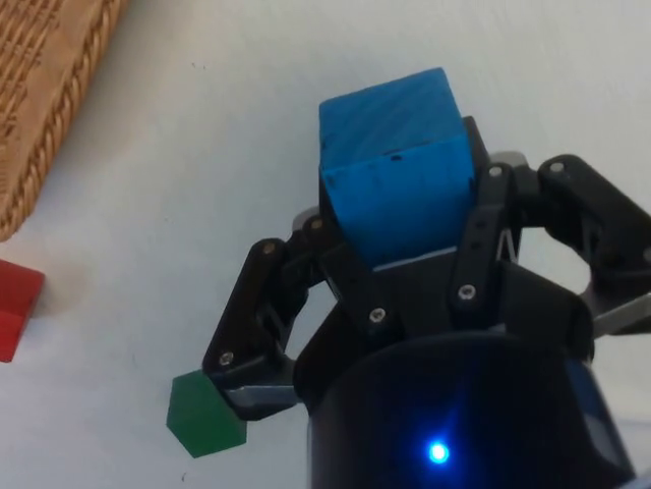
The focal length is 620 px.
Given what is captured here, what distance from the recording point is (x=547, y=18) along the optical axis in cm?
37.6

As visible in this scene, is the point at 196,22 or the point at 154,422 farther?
the point at 154,422

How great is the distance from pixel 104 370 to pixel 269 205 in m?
0.214

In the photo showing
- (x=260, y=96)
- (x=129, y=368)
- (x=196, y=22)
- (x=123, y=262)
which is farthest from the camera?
(x=129, y=368)

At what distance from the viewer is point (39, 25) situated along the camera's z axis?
0.342 m

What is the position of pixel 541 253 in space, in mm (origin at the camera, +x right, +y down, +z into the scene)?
(167, -2, 484)

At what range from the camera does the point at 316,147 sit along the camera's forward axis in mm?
415

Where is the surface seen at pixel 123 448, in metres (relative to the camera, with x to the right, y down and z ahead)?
(-0.192, 0.182, 0.586)

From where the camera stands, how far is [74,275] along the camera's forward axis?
0.462m

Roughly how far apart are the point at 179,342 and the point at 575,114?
34.5 centimetres

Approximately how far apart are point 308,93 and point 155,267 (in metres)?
0.177

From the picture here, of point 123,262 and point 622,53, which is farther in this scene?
point 123,262

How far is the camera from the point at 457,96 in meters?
0.401

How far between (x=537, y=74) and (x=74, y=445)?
50.2cm

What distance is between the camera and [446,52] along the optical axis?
1.257ft

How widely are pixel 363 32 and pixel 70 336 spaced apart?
326 mm

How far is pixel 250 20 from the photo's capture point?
0.363 meters

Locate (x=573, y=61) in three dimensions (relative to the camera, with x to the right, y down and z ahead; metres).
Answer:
(0.155, -0.122, 0.394)

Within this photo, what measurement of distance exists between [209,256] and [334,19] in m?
0.192

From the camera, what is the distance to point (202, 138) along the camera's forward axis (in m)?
0.405

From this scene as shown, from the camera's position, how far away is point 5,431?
558 millimetres

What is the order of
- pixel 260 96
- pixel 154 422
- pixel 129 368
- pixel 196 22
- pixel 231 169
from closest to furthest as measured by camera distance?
pixel 196 22
pixel 260 96
pixel 231 169
pixel 129 368
pixel 154 422

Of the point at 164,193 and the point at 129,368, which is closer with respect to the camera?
the point at 164,193
